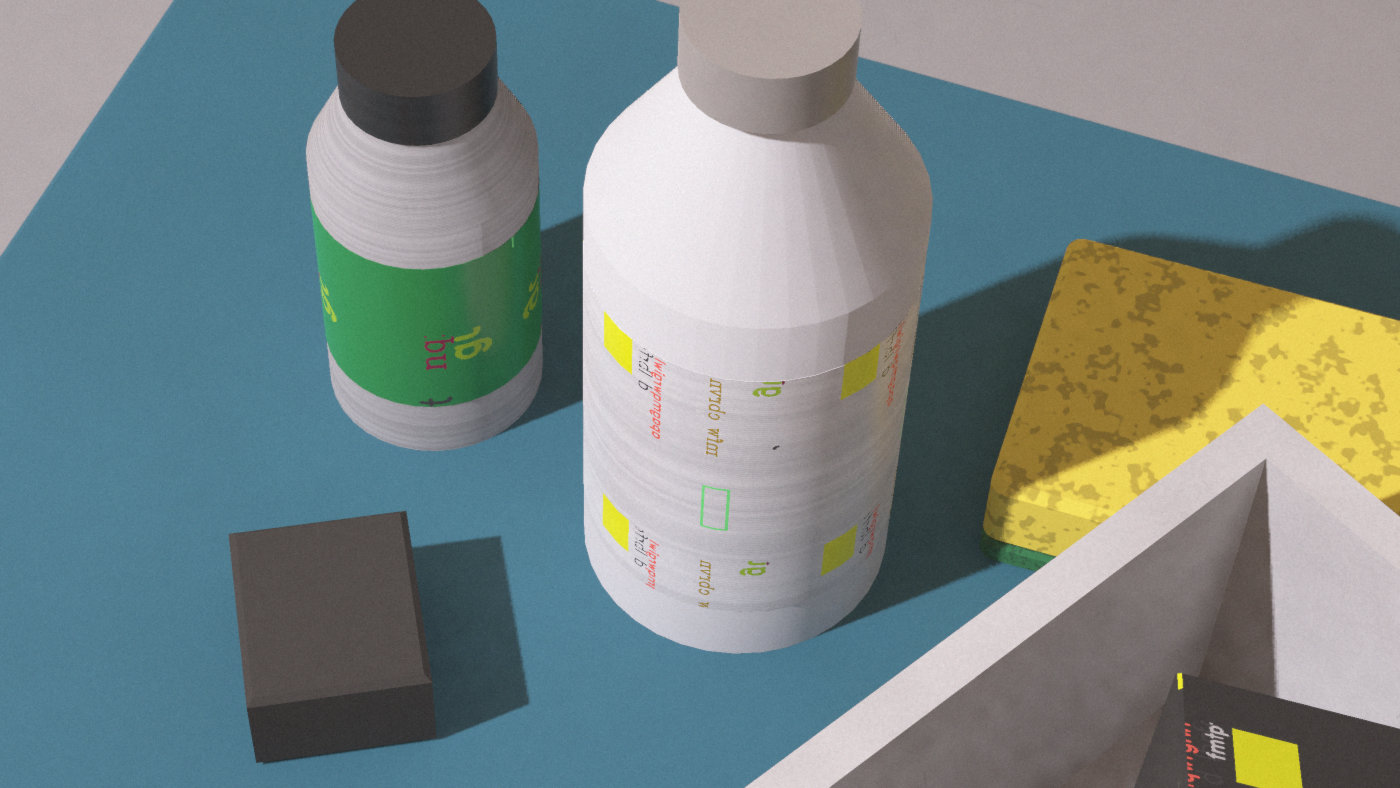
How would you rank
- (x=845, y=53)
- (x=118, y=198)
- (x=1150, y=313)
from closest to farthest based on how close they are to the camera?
(x=845, y=53) → (x=1150, y=313) → (x=118, y=198)

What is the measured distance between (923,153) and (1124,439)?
0.11 metres

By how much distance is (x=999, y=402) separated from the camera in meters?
0.61

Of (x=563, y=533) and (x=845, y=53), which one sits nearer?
(x=845, y=53)

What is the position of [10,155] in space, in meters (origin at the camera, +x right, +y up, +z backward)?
(-0.438, 0.152, -1.854)

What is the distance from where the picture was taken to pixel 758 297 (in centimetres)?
49.2

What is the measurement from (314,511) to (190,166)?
10.0 centimetres

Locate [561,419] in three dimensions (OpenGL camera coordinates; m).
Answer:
(-0.029, -0.005, -0.608)

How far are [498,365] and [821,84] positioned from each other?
0.14 metres

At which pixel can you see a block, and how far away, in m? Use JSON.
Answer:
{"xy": [331, 636], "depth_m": 0.547}

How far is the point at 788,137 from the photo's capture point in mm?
482

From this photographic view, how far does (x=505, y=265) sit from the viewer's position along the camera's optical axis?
0.57 meters

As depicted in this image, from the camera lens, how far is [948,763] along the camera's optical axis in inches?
19.76

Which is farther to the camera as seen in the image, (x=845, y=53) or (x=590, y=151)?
(x=590, y=151)

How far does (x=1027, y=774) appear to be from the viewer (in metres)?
0.54

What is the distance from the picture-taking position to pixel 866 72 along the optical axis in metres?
0.67

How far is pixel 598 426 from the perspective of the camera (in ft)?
1.78

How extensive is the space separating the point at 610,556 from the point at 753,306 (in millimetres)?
95
